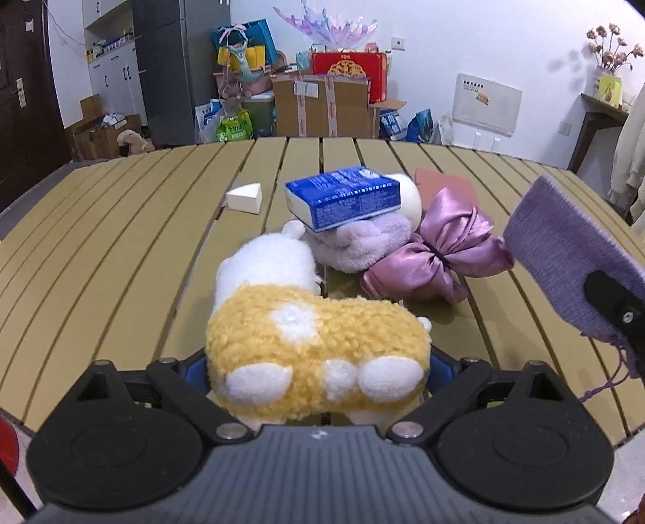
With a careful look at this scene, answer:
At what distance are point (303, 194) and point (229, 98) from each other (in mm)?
1995

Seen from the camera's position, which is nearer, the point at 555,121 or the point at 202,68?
the point at 555,121

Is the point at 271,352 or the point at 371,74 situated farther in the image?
the point at 371,74

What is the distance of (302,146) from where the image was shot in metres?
0.48

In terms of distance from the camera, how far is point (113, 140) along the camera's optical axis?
198.6 cm

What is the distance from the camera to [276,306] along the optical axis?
0.354 ft

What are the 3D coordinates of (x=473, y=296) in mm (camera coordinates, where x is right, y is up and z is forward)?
(126, -22, 228)

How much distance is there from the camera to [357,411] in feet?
0.34

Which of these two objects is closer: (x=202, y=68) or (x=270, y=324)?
(x=270, y=324)

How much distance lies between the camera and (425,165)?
0.43 m

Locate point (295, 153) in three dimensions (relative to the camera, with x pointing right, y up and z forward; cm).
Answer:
(-4.2, 18.5, 45.6)

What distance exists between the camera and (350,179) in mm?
225

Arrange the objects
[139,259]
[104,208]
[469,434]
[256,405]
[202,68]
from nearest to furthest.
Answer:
[469,434] < [256,405] < [139,259] < [104,208] < [202,68]

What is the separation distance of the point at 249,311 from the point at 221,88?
2.13m

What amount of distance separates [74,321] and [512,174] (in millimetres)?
641

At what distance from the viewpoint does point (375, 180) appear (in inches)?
8.79

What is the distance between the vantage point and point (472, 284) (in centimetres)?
23.8

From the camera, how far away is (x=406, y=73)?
1572 millimetres

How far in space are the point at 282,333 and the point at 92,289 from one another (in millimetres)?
246

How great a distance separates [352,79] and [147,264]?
1.36m

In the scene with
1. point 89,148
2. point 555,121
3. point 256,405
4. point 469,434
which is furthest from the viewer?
point 89,148

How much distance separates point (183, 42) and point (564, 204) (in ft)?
7.08

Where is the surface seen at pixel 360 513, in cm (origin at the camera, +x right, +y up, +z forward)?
(0.6, -3.9, 3.6)
